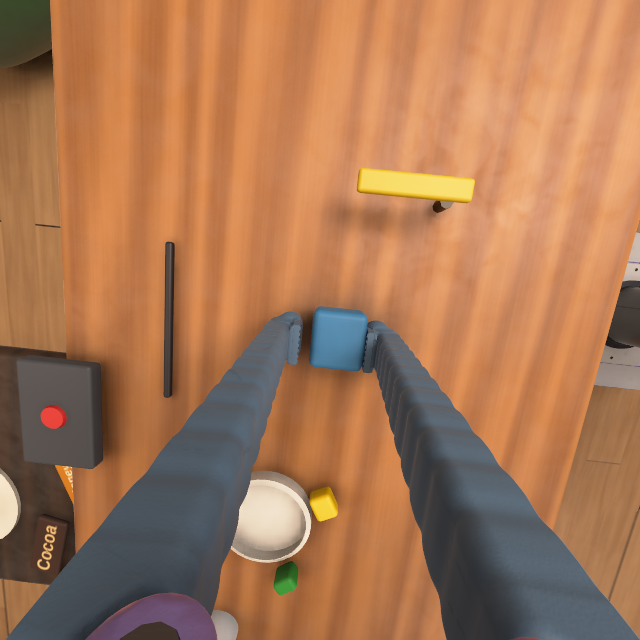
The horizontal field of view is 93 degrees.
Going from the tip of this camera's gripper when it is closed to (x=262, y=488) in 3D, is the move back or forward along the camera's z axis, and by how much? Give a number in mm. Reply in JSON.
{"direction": "forward", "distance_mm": 50}

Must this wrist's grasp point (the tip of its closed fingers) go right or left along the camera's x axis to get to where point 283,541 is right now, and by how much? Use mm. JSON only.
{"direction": "left", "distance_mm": 56}

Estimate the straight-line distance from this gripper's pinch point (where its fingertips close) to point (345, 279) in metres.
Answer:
0.065

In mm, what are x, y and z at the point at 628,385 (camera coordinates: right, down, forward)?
(1034, 220, 1000)

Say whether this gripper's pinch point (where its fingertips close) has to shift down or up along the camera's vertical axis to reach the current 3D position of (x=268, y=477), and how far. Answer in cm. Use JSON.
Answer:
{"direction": "down", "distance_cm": 15.8}

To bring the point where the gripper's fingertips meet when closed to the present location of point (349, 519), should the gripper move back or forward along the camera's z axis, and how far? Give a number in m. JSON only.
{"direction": "forward", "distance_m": 0.054}

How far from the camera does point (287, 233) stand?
30.3 centimetres

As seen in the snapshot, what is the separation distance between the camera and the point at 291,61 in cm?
27.7

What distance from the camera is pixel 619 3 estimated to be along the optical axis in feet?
0.852

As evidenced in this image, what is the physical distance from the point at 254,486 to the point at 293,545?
0.089 meters

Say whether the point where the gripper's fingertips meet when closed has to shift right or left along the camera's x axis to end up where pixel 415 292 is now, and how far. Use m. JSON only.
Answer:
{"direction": "right", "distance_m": 0.087}

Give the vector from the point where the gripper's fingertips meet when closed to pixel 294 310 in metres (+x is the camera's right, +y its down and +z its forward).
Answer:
(-0.039, -0.031, 0.014)

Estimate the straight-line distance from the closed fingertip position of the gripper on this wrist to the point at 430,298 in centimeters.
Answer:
11.1

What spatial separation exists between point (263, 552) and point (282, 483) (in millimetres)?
107

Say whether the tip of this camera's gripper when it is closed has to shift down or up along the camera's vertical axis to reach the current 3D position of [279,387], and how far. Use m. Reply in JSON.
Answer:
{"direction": "down", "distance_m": 0.054}

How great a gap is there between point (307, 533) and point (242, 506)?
8.3 centimetres

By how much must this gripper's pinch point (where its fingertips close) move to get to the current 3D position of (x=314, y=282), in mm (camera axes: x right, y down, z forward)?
(-18, -60, 8)

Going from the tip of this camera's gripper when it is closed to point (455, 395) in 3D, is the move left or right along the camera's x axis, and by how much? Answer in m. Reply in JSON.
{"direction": "right", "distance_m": 0.136}

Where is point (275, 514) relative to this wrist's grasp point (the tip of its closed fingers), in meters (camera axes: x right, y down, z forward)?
(-0.065, 0.212, 0.055)

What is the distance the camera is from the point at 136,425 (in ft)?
1.136
